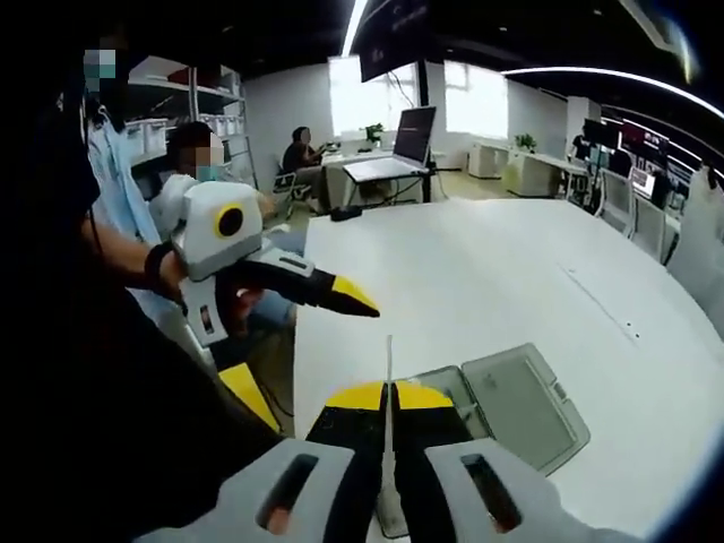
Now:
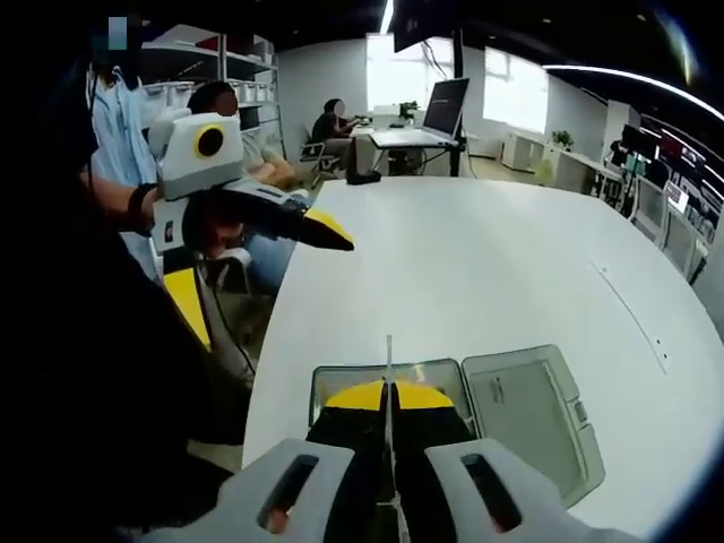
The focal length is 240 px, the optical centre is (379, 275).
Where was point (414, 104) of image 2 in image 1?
[379, 126]
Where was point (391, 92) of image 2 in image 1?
[356, 116]
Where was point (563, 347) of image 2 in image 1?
[538, 343]
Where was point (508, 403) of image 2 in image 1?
[500, 391]
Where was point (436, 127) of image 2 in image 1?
[406, 155]
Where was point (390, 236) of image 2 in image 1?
[382, 270]
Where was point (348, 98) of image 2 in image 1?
[315, 125]
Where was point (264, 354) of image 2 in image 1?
[296, 385]
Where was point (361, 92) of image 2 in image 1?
[326, 117]
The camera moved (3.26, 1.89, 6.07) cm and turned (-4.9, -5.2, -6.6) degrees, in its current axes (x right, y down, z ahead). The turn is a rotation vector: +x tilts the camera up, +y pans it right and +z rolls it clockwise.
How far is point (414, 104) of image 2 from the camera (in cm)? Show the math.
Match in image 1: (379, 126)
Lens distortion: too large to triangulate
Depth ≈ 250.0 cm
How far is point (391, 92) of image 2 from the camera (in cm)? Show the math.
Match in image 1: (356, 116)
Lens distortion: too large to triangulate
Depth ≈ 348.8 cm
